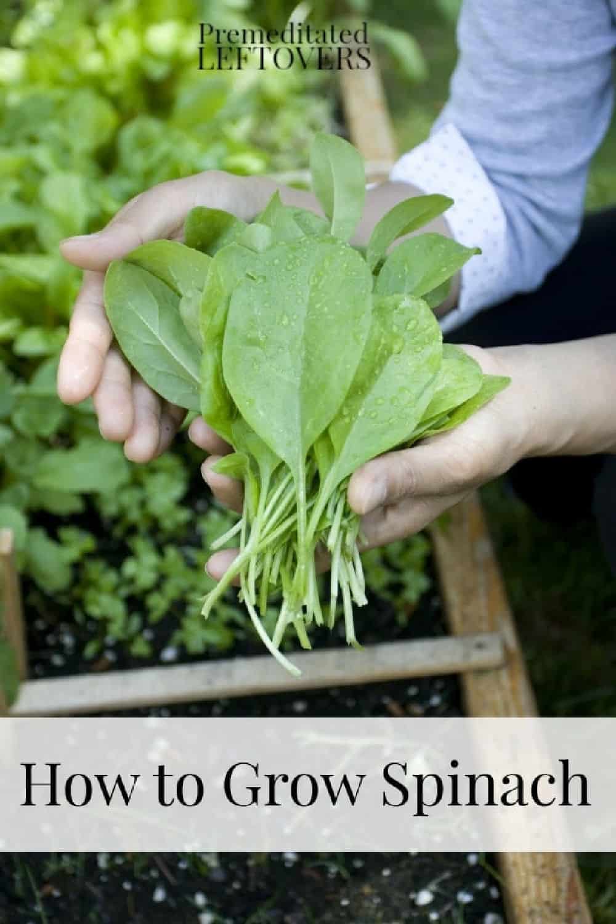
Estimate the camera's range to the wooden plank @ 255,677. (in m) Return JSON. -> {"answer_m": 0.999}
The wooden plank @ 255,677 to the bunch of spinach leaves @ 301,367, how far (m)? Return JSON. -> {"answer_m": 0.297}
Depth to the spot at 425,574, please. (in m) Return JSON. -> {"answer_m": 1.121}
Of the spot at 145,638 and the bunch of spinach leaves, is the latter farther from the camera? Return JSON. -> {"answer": false}
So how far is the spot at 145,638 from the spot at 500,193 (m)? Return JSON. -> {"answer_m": 0.356}
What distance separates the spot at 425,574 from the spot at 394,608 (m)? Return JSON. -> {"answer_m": 0.038}
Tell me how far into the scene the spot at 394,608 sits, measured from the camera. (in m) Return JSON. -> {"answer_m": 1.098}
